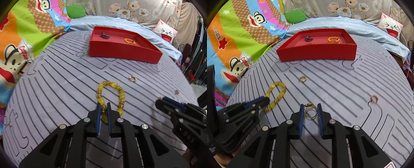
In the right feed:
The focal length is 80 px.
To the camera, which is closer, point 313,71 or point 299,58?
point 313,71

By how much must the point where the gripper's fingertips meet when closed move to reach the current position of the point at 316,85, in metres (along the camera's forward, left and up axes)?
(0.040, -0.010, 0.039)

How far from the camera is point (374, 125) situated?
9.2 centimetres

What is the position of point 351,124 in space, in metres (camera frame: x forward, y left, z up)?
(0.106, -0.065, -0.060)

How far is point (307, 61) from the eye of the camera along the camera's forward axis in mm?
229

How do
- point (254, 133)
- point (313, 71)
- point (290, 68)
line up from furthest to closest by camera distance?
point (290, 68)
point (313, 71)
point (254, 133)

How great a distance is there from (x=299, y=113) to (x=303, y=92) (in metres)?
0.072

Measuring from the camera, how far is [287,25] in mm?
655

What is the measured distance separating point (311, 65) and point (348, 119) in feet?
0.533

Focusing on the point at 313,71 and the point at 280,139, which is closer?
the point at 280,139

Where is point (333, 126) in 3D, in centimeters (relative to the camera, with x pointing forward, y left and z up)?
(7.0, -2.2, -3.9)

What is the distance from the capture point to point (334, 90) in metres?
0.154

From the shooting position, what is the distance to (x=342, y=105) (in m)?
0.131

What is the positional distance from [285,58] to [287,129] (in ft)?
0.740

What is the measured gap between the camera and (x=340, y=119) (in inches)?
4.58

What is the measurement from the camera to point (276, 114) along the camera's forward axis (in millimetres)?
141

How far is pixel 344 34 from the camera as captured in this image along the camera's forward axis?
28.9 centimetres

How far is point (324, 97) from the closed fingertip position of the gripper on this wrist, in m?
0.034

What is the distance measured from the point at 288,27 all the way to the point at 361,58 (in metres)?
0.735

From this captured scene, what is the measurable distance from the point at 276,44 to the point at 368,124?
1.852 feet

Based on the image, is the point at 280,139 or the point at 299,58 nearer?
the point at 280,139

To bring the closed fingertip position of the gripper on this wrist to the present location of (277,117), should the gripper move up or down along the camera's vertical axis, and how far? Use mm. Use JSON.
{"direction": "down", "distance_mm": 22}

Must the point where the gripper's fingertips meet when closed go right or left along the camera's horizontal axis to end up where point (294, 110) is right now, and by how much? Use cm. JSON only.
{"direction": "left", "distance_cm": 3.2}

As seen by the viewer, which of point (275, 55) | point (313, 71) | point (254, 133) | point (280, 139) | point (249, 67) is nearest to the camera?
point (280, 139)

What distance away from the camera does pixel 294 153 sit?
9.2 centimetres

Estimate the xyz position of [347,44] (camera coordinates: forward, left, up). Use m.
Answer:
(0.163, -0.091, 0.105)

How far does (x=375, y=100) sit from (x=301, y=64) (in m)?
0.212
